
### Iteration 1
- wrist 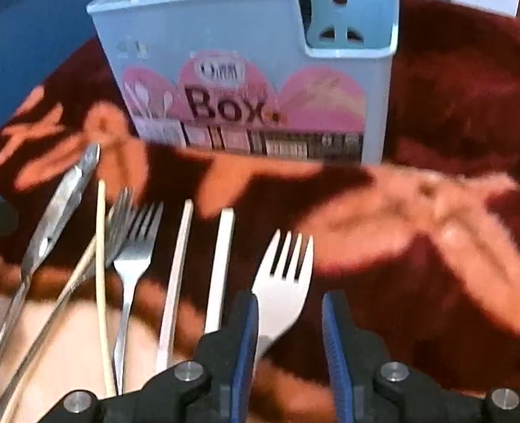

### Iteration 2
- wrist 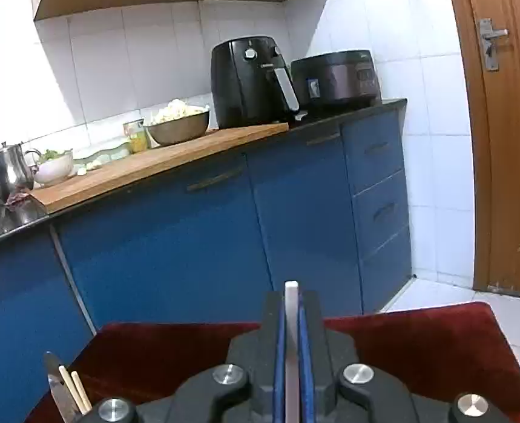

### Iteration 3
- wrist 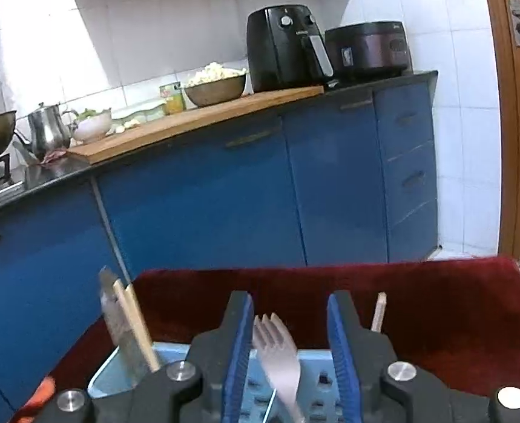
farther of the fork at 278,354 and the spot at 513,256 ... the spot at 513,256
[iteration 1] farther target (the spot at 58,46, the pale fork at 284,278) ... the spot at 58,46
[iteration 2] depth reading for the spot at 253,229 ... 913 mm
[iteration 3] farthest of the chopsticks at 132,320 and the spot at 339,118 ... the spot at 339,118
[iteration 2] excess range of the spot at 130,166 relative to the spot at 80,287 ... 113 mm
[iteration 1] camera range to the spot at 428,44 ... 306 mm
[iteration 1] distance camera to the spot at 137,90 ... 234 mm
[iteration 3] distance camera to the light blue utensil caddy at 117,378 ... 249 mm
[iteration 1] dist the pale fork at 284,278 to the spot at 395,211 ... 73 mm
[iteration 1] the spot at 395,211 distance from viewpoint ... 194 mm
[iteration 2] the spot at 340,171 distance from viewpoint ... 1117 mm
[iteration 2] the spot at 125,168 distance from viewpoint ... 721 mm
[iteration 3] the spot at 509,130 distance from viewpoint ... 1096 mm
